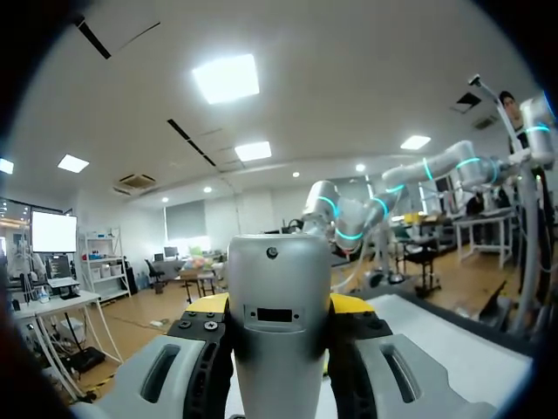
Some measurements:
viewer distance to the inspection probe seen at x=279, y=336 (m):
0.07
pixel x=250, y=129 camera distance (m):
2.52
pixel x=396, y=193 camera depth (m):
0.66
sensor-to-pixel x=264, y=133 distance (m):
2.72
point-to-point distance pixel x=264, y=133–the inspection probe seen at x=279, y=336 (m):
3.00
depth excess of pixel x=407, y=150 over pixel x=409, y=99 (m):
2.00
